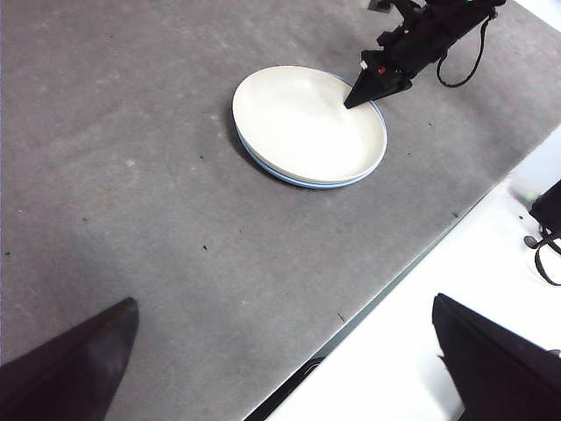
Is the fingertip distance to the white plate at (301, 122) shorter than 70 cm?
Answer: Yes.
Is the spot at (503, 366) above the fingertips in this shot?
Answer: No.
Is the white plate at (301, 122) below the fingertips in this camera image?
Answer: No.
